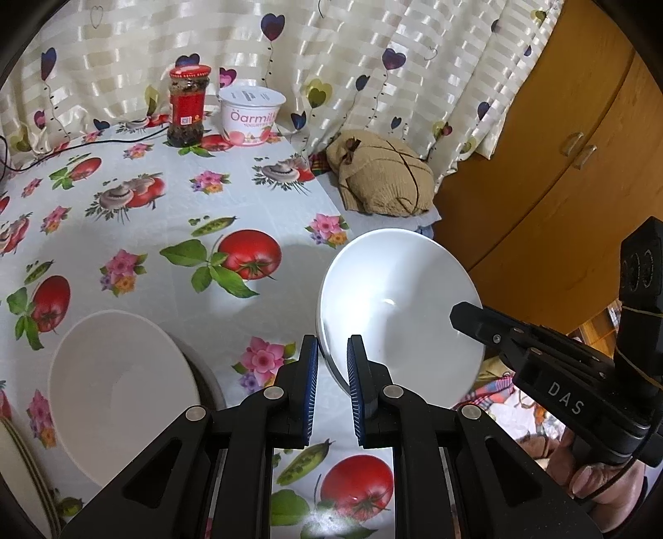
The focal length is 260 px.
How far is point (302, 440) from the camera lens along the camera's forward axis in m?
0.065

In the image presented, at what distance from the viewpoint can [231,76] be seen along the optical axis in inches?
14.67

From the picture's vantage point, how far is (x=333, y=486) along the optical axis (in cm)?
15.8

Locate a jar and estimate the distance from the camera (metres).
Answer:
(187, 108), 0.275 metres

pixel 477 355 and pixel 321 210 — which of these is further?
pixel 321 210

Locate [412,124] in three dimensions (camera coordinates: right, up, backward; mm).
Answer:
(268, 496, -680)

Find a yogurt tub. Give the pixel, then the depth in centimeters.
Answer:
(252, 116), 32.5 centimeters

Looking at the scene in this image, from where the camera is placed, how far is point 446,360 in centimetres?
15.2

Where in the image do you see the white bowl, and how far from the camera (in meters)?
(398, 315), 0.177 meters

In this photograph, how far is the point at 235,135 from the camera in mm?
351

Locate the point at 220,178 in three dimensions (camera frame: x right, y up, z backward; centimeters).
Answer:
(-15.1, 13.9, -31.1)

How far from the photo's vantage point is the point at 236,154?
0.355m

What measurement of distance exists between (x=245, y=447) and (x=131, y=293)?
0.713 ft

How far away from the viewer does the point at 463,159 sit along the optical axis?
680 millimetres

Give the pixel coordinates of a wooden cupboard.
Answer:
(560, 166)

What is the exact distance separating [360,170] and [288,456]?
545mm

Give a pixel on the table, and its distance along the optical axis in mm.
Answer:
[174,232], 241 mm

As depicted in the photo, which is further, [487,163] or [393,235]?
[487,163]

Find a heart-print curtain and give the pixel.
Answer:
[373, 50]

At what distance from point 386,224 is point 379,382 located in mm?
560

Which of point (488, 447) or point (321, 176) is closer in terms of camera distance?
point (488, 447)

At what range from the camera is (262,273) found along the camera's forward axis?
0.251 metres

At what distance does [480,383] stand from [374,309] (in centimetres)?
74.4
